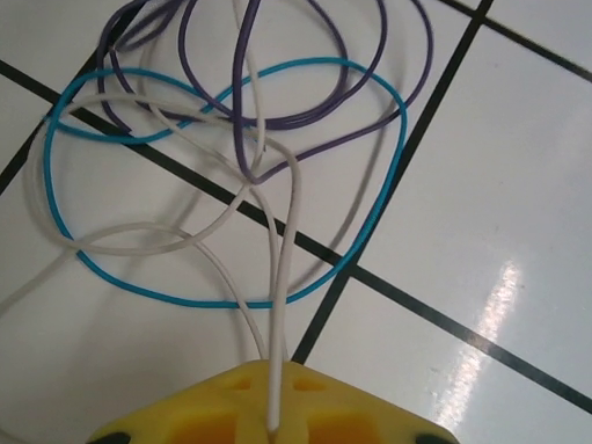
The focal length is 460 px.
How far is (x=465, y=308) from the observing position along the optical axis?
0.138 meters

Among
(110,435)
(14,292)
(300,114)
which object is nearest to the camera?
(110,435)

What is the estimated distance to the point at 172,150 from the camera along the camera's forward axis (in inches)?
5.38

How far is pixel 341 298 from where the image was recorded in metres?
0.134

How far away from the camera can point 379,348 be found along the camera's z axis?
13.2 cm

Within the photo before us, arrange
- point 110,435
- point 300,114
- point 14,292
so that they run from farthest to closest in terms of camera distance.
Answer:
1. point 300,114
2. point 14,292
3. point 110,435

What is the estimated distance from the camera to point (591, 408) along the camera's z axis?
0.448 ft

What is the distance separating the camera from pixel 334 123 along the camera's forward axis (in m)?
0.145

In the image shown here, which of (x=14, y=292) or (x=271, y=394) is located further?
(x=14, y=292)

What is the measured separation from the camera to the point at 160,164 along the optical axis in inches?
5.33

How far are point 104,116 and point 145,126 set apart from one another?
13 mm

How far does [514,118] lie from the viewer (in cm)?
15.4

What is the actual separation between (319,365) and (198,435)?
61mm

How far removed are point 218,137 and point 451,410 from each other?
10.4cm

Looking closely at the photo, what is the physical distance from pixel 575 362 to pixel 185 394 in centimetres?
11.9

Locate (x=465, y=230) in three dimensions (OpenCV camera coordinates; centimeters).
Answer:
(5.2, 0.2, 14.4)

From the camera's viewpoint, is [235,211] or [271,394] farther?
[235,211]

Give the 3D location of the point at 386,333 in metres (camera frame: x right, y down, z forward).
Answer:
(0.026, 0.032, 0.134)

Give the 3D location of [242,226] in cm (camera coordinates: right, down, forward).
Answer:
(-1.6, 0.1, 13.5)

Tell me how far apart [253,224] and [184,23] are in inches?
2.76

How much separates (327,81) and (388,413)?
0.107m

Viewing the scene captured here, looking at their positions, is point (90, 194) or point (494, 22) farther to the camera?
point (494, 22)

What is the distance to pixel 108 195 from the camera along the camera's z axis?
0.131 m
